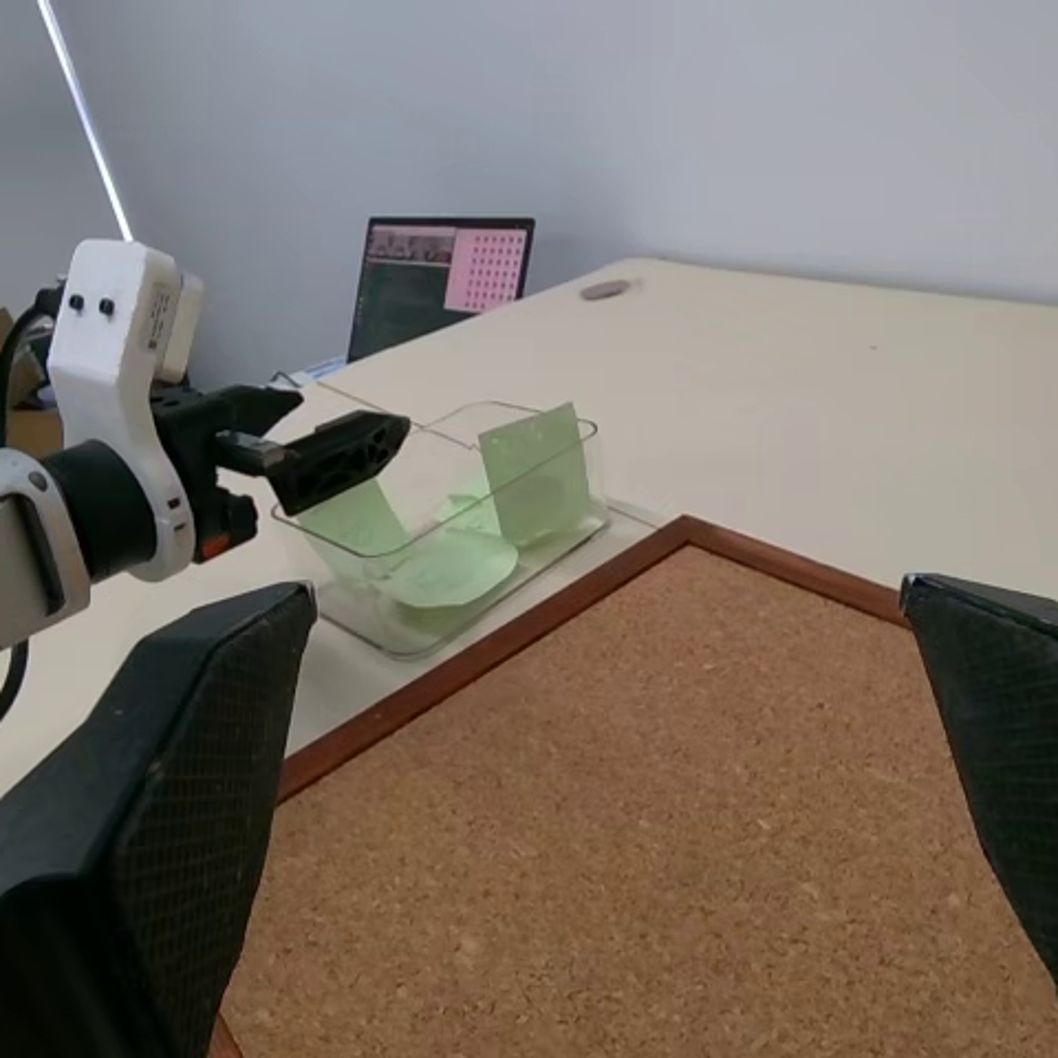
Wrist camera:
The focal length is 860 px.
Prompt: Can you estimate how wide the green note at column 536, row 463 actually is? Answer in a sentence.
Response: To fit around the green note at column 536, row 463, the fingers should spread 5 cm.

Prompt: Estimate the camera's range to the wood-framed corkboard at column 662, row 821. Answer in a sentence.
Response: The wood-framed corkboard at column 662, row 821 lies at roughly 26 cm from the camera.

